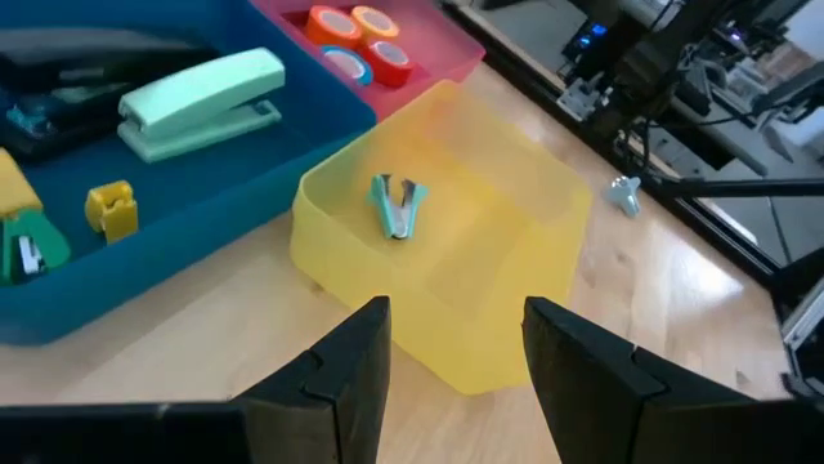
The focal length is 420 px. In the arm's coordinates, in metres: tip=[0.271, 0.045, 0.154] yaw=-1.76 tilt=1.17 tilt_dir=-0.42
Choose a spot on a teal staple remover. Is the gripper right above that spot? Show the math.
Teal staple remover: pixel (402, 210)
Going straight down, the gripper lands: below the picture
Gap right in the picture ~ 0.047 m
Gap up in the picture ~ 0.189 m
Picture right, in the arm's axes = (cos(yaw), sin(yaw)) = (cos(-1.76), sin(-1.76)) = (-0.188, -0.982)
Picture up, in the arm's axes = (-sin(yaw), cos(yaw)) = (0.982, -0.188)
Move = gap right * picture right + gap up * picture up = 0.047 * (-0.188, -0.982) + 0.189 * (0.982, -0.188) = (0.177, -0.082) m
Goal = tip + move = (0.271, 0.045) + (0.177, -0.082) = (0.448, -0.037) m
Distance to move = sqrt(0.177**2 + (-0.082)**2) = 0.195 m
Lined up (within 0.02 m)? 0.195 >= 0.02, so no
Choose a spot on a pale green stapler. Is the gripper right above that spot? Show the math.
Pale green stapler: pixel (200, 105)
Going straight down, the gripper lands: below the picture
Gap right in the picture ~ -0.114 m
Gap up in the picture ~ 0.198 m
Picture right, in the arm's axes = (cos(yaw), sin(yaw)) = (cos(-1.76), sin(-1.76)) = (-0.188, -0.982)
Picture up, in the arm's axes = (-sin(yaw), cos(yaw)) = (0.982, -0.188)
Move = gap right * picture right + gap up * picture up = -0.114 * (-0.188, -0.982) + 0.198 * (0.982, -0.188) = (0.216, 0.075) m
Goal = tip + move = (0.271, 0.045) + (0.216, 0.075) = (0.487, 0.120) m
Distance to move = sqrt(0.216**2 + 0.075**2) = 0.229 m
Lined up (within 0.02 m)? 0.229 >= 0.02, so no
